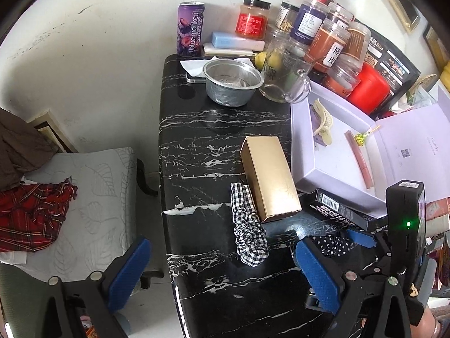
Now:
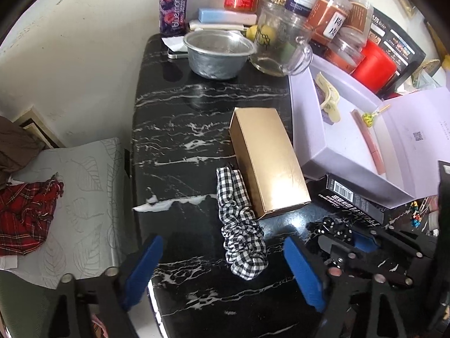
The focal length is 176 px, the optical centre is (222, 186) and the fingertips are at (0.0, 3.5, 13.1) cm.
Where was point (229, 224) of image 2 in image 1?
[240, 225]
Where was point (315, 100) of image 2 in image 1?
[309, 127]
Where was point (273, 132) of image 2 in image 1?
[275, 156]
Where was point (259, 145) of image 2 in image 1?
[264, 166]
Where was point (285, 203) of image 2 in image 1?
[281, 210]
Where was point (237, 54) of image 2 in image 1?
[248, 88]
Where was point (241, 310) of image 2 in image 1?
[247, 294]
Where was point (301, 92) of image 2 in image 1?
[299, 118]
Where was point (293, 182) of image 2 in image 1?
[288, 195]
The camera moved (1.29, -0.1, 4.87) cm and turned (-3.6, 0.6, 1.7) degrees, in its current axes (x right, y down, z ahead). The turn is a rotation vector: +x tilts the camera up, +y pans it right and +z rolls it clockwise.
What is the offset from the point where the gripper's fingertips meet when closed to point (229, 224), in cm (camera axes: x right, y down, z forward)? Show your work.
Same point in image 1: (240, 225)
Lens distortion: small
Corrected for the turn = (240, 225) rotated by (3.6, -0.6, -1.7) degrees = (239, 213)
Shift in y = 213 - 224 = -11 px
Pixels from centre = 213 - 186 = 27 px
Depth = (focal length * move down - pixels from centre * move ahead) / shift = (176 * (-0.1) - 27 * 4.87) / (-11) = (-17.6 - 131.49) / (-11) = -149.09 / (-11) = 13.6 cm
Right of the camera = (x - centre x) * depth / focal length = (229 - 222) * 13.6 / 176 = 0.5 cm
Down from the camera = (y - centre y) * depth / focal length = (224 - 186) * 13.6 / 176 = 2.9 cm
From the fingertips = (right, down, depth) - fingertips = (0.5, 2.9, 13.6) - (0.0, 3.5, 13.1) = (0.5, -0.6, 0.5) cm
Is that point where the fingertips would close? maybe
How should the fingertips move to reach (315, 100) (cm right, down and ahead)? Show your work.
Same point in image 1: (309, 127)
Lens distortion: too large to triangulate
Depth ≈ 15.5 cm
Right of the camera ≈ 10.1 cm
Down from the camera ≈ -9.4 cm
From the fingertips = (right, down, depth) - fingertips = (10.1, -9.4, 15.5) - (0.0, 3.5, 13.1) = (10.1, -12.9, 2.4) cm
Is that point where the fingertips would close? no
